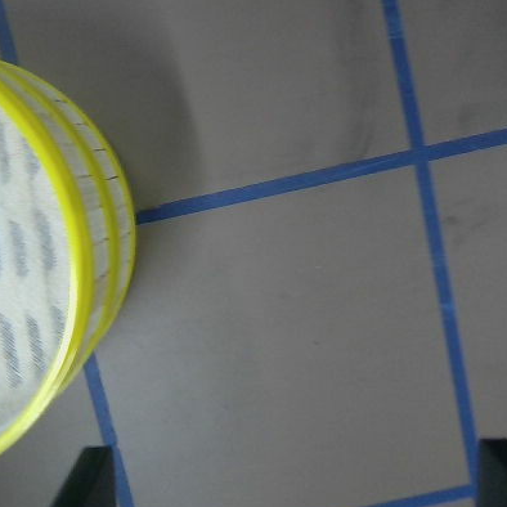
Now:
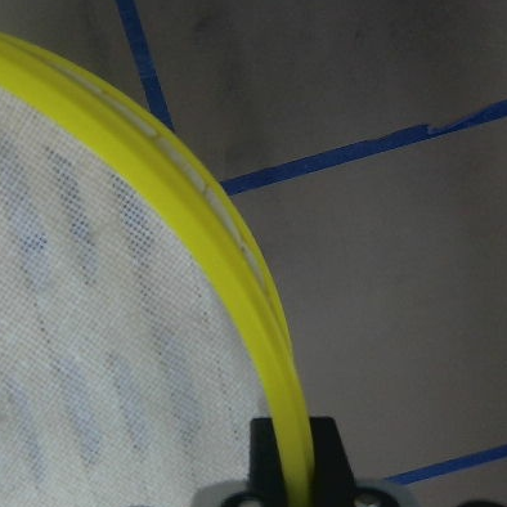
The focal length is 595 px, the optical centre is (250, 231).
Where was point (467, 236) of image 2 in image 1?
out of view
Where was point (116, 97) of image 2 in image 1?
moved
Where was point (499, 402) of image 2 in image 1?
out of view
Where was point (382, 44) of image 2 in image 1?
out of view
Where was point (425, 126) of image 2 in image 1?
out of view
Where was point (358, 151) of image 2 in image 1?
out of view
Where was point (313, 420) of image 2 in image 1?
on the gripper
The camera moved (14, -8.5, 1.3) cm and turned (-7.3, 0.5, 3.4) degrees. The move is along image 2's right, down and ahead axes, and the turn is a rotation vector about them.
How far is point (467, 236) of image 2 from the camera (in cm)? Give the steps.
Same point in image 1: out of view, so can't triangulate
Estimated depth ~ 38.4 cm
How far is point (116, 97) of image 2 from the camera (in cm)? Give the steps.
Same point in image 1: it moved, so can't triangulate
Estimated depth ~ 12.2 cm
